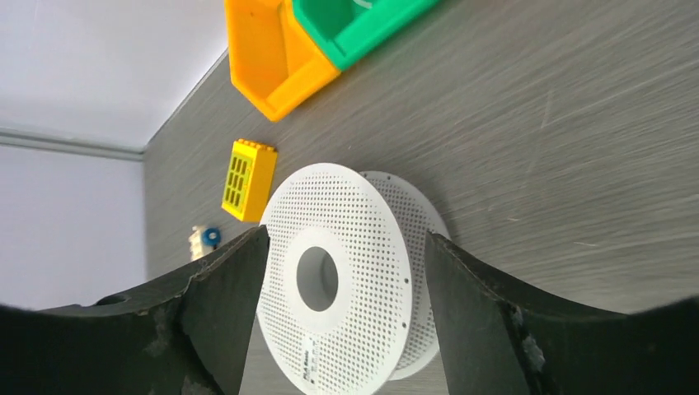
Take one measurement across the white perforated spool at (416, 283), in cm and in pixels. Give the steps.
Physical size ≈ 16.0 cm
Opposite edges: (401, 179), (428, 363)
Size in pixels = √((428 − 401)² + (363 − 179)²) = 186 px
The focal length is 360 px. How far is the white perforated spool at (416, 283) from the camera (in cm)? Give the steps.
Distance = focal length × physical size ÷ size in pixels = 360 × 16.0 ÷ 186 = 31.0 cm
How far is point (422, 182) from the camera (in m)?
0.32
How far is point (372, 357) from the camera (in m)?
0.26
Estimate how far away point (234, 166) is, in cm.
48.9
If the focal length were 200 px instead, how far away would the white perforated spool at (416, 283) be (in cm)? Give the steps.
Distance = focal length × physical size ÷ size in pixels = 200 × 16.0 ÷ 186 = 17.2 cm
